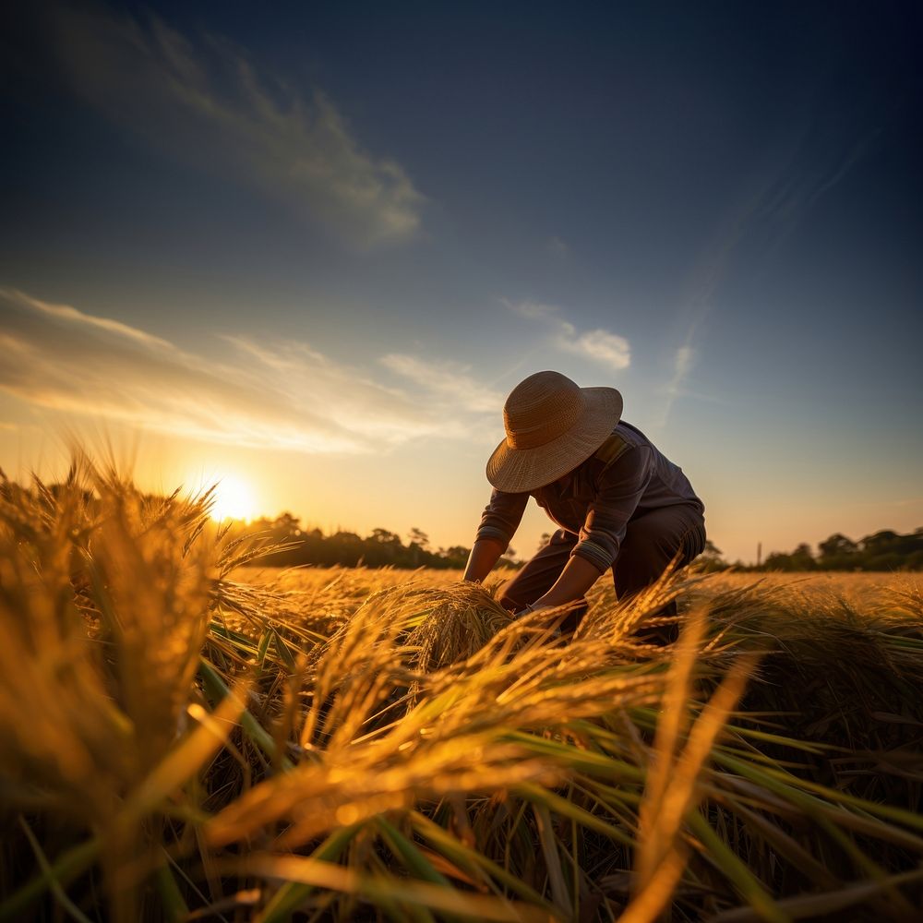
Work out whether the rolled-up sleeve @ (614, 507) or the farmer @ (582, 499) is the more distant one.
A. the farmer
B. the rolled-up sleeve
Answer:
A.
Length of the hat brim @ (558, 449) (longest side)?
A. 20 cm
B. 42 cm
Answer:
B.
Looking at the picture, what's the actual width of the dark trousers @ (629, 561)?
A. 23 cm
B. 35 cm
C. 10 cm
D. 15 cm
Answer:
B.
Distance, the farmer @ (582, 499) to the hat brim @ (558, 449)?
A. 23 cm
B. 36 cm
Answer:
A.
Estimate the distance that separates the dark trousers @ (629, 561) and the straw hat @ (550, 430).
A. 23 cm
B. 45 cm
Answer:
B.
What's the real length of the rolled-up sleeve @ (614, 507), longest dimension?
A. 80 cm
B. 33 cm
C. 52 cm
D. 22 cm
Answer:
B.
